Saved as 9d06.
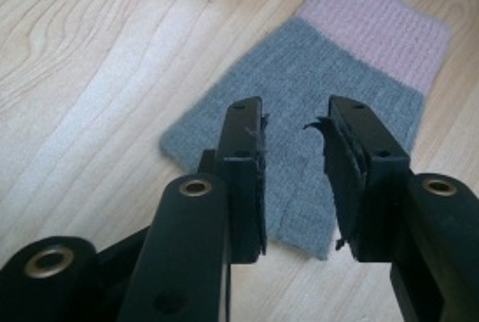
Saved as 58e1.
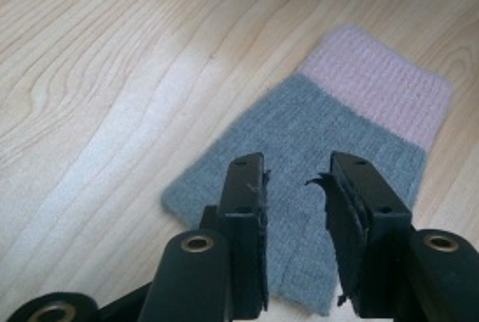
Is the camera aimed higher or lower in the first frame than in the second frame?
lower

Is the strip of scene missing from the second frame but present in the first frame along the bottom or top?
bottom

